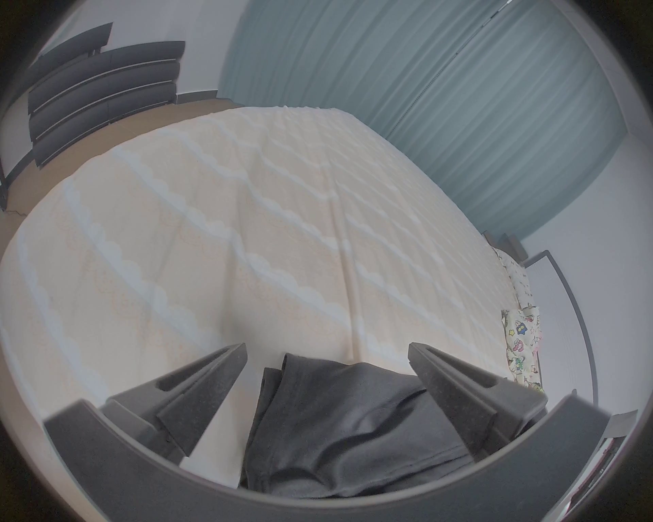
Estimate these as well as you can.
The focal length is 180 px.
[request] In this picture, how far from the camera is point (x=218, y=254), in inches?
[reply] It's roughly 5.2 in from the lens.
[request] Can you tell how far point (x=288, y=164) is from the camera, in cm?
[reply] Somewhere near 26.1 cm.
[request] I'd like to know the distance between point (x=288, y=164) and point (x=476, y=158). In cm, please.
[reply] roughly 155.6 cm
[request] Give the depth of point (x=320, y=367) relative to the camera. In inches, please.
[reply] Close to 4.5 in.
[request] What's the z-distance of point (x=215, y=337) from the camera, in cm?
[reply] Roughly 10.3 cm from the viewpoint.
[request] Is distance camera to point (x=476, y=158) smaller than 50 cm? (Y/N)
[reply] N.
